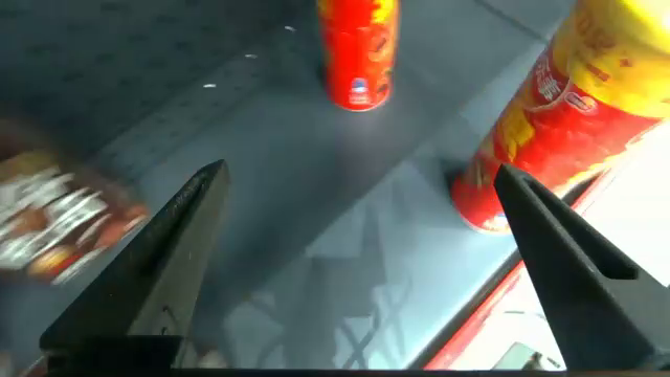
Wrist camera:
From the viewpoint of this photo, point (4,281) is 29.9 cm away.
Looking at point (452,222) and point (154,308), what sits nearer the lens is point (154,308).
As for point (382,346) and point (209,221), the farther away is point (382,346).
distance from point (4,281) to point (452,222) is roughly 39.9 cm
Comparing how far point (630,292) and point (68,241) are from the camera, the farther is point (68,241).
